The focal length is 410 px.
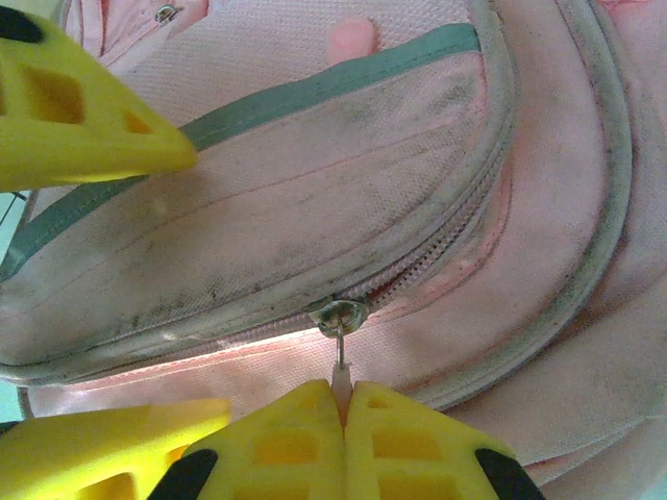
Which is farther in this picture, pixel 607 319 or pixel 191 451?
pixel 607 319

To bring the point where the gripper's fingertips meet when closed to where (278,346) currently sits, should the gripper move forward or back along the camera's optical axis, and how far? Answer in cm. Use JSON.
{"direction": "forward", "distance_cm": 2.1}

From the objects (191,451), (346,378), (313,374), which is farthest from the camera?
(313,374)

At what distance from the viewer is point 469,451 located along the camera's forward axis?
0.061 m

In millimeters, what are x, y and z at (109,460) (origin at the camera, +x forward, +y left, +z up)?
(81, 45, -41)

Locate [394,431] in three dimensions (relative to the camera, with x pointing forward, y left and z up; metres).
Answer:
(0.070, -0.011, -0.030)

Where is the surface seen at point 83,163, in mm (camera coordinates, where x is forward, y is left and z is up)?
(85, 52, 19)

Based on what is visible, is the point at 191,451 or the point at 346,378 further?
the point at 346,378

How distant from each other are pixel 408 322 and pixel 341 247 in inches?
1.19

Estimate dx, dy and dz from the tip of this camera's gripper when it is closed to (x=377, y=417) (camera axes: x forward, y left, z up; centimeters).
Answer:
(-2.0, -0.6, 0.5)

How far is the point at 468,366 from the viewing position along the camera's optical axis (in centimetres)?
10.2

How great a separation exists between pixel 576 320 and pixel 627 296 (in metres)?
0.014

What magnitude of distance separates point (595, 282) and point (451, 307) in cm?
3.6

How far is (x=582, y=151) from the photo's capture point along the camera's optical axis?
0.106 m

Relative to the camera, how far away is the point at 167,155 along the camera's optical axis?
0.100 meters

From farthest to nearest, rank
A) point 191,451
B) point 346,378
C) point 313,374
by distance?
point 313,374 → point 346,378 → point 191,451

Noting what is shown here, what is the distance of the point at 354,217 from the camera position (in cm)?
9.1

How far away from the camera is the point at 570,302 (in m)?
0.101

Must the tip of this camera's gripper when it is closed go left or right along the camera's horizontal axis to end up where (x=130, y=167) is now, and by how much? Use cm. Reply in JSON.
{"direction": "left", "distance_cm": 4.9}

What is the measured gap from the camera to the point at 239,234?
0.106 m

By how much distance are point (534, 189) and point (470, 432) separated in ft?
0.215

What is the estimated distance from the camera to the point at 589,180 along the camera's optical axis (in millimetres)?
105

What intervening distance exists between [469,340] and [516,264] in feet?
0.073

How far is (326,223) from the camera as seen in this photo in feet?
0.306

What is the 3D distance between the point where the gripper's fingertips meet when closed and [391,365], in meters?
0.019

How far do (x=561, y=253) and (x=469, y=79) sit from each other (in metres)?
0.048

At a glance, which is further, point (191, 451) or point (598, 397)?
point (598, 397)
